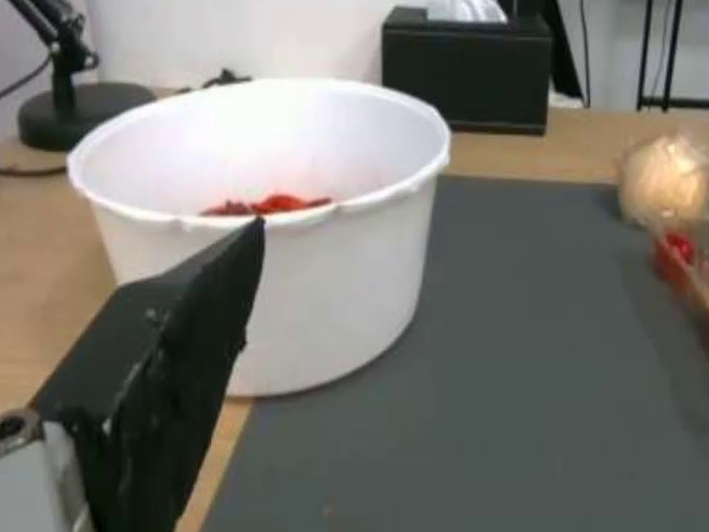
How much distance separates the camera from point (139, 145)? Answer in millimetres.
437
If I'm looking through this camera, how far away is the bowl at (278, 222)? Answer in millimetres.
290
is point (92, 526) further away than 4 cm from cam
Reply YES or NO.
YES
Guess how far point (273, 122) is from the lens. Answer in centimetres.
49.0
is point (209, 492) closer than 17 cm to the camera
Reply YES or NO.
NO
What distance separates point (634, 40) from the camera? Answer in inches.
109.4
